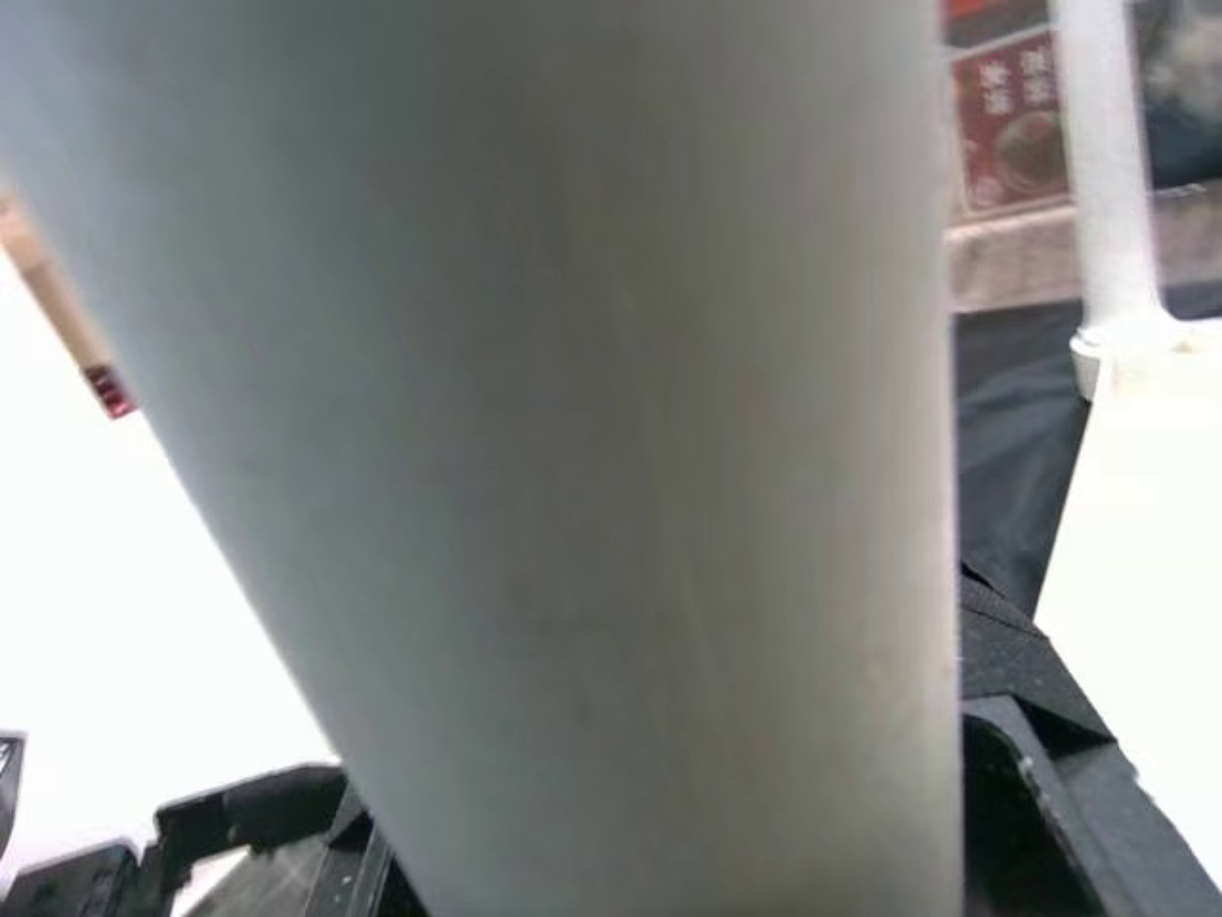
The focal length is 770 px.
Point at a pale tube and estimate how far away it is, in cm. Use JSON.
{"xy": [573, 419], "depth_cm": 4.5}
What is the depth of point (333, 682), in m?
0.058
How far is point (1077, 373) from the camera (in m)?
0.479
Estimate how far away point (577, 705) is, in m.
0.053
